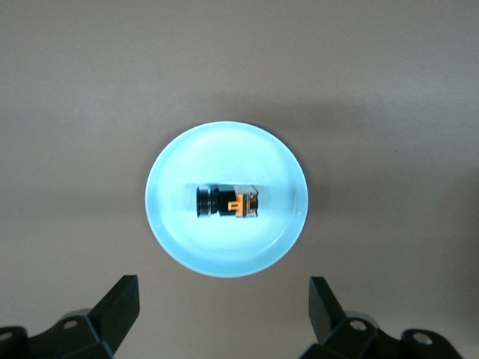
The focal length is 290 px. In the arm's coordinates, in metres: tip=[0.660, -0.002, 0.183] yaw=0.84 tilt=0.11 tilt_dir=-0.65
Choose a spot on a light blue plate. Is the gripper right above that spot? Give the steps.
Light blue plate: pixel (215, 152)
Spot straight below the gripper: (230, 212)
Offset right in the picture ≈ -0.016 m
Offset up in the picture ≈ 0.062 m
Picture right, in the arm's axes = (cos(yaw), sin(yaw)) = (cos(0.84), sin(0.84)) = (0.667, 0.745)
Picture up, in the arm's axes = (-sin(yaw), cos(yaw)) = (-0.745, 0.667)
Move = offset right × picture right + offset up × picture up = -0.016 × (0.667, 0.745) + 0.062 × (-0.745, 0.667) = (-0.057, 0.029) m
Goal = tip + move = (0.660, -0.002) + (-0.057, 0.029) = (0.603, 0.027) m
Length of the move = √((-0.057)² + 0.029²) = 0.064 m
Lined up (within 0.02 m)? 0.064 ≥ 0.02, so no
